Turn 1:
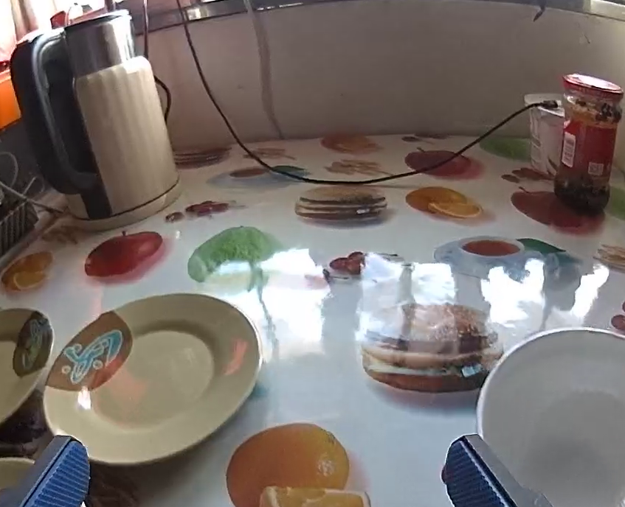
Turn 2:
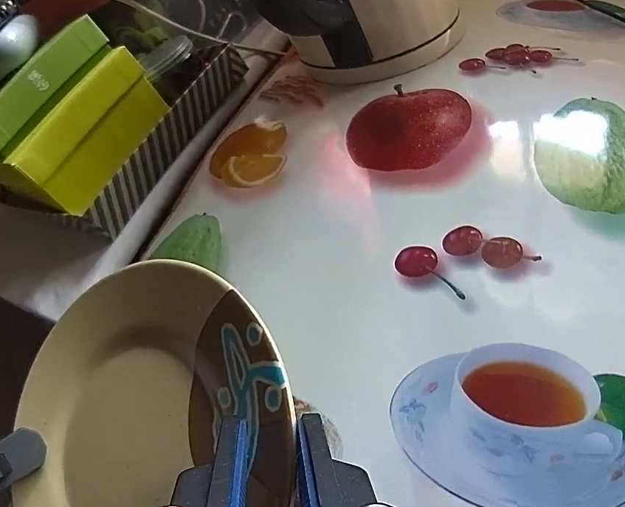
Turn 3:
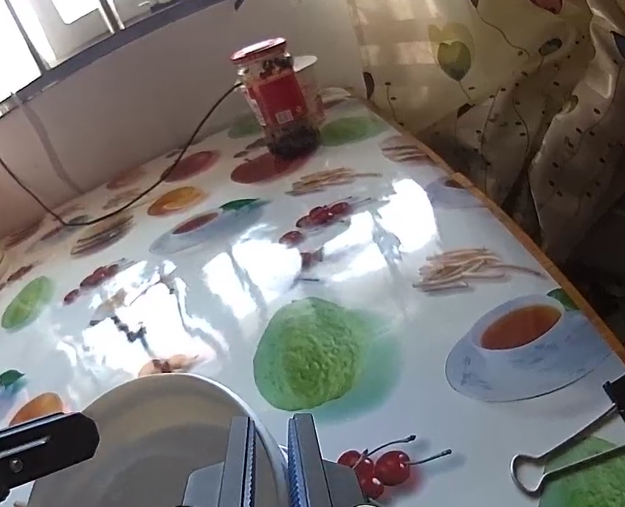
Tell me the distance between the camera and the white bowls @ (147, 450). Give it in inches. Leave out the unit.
5.8
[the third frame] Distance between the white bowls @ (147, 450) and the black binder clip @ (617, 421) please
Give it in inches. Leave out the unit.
8.3
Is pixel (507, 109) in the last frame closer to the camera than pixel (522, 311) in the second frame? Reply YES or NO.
NO.
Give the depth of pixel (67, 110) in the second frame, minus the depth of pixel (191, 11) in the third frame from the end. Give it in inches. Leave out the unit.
-9.6
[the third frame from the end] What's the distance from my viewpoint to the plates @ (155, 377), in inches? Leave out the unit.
10.8
